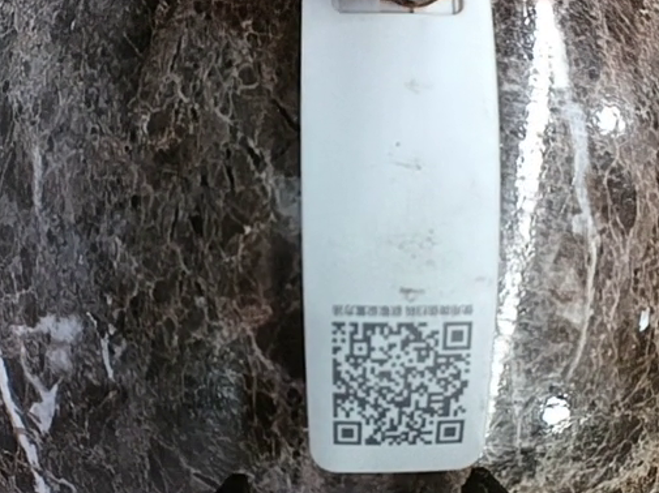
The point at (606, 298) sits 0.09 meters from the camera.
Relative to the camera, the point at (158, 178) sits at a depth of 0.10 meters.
By my estimate, the point at (483, 178) is 0.07 meters from the camera.
Measured in 3D, the distance from the point at (141, 464) to the point at (616, 410) is 0.13 meters.
The point at (616, 410) sits 0.10 meters from the camera.
From where the picture was taken, the point at (317, 192) is about 0.08 meters away.
The vector from the point at (606, 298) to the point at (59, 214) has a length of 0.14 meters.
Measured from the camera, the point at (59, 214) is 0.10 meters away.
